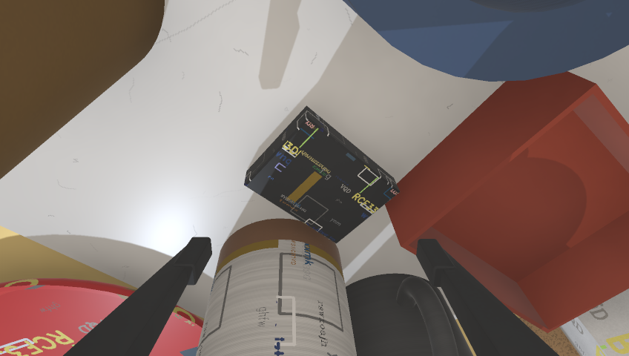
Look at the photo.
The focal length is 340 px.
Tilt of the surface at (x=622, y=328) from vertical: 0 degrees
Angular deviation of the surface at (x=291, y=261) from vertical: 0 degrees
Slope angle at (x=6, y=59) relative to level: 89 degrees
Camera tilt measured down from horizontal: 56 degrees
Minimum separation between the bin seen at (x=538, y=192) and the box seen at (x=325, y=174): 0.4 cm
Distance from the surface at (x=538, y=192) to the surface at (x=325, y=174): 10.9 cm
